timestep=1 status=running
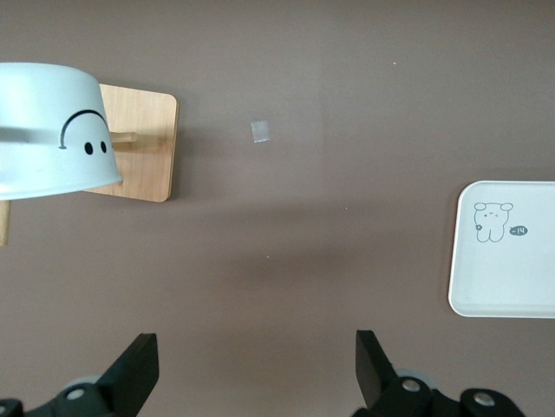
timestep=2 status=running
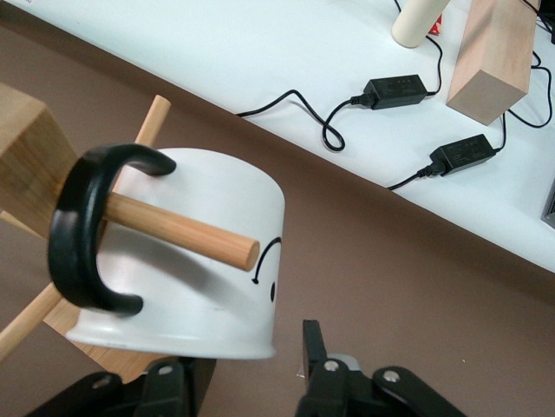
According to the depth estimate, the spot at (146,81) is 508 millimeters from the camera.
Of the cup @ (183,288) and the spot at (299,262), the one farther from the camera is the spot at (299,262).
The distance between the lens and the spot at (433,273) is 489 millimeters.
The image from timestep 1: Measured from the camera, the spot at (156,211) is 525 millimeters away.
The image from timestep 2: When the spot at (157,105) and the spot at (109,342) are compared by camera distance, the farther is the spot at (157,105).
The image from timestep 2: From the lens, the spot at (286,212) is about 475 millimeters away.
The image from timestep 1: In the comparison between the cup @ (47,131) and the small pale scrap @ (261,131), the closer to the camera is the cup.
